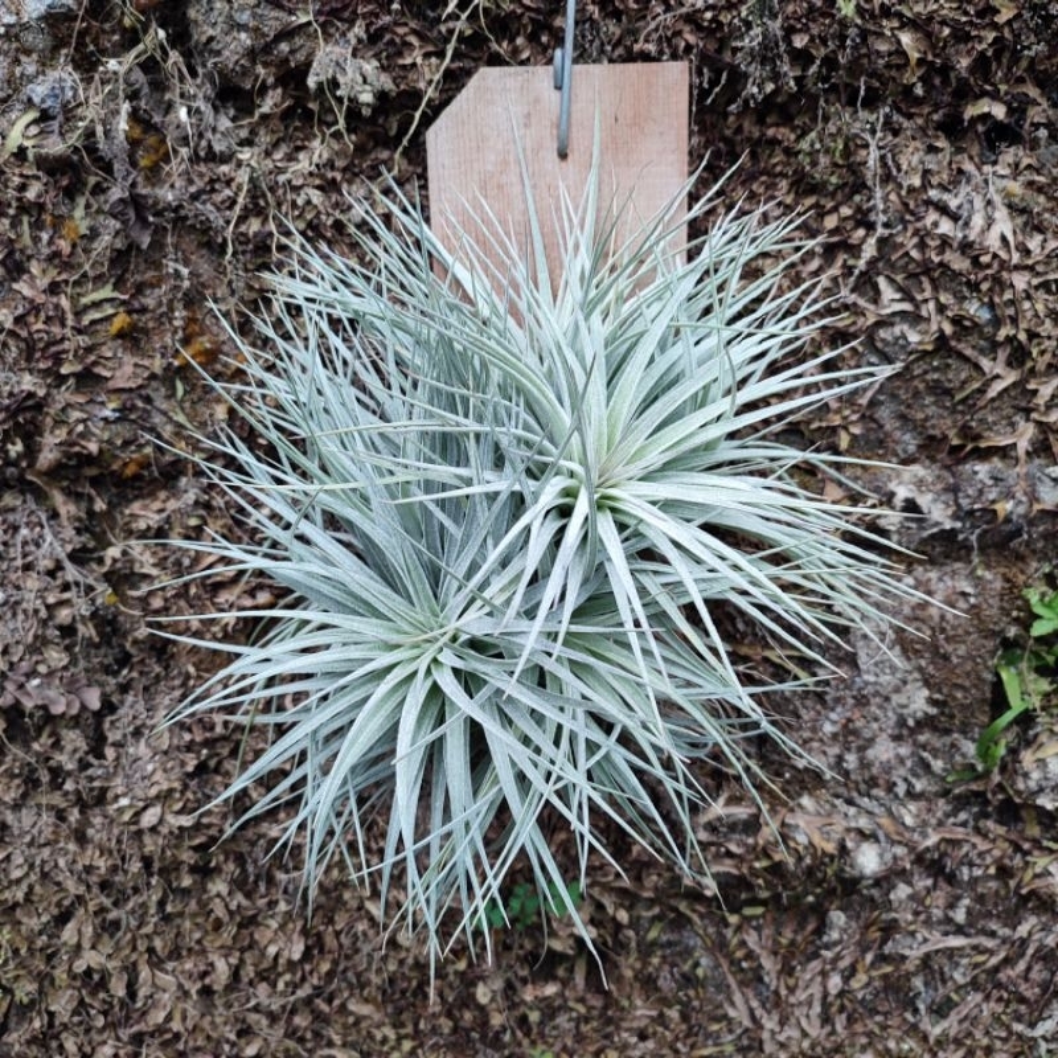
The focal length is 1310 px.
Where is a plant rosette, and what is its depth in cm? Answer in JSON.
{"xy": [527, 546], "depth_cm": 39.8}
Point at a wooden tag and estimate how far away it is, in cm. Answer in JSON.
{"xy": [534, 126], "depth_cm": 45.8}
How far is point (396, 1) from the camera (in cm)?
47.4
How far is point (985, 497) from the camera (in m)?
0.478
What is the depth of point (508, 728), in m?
0.407
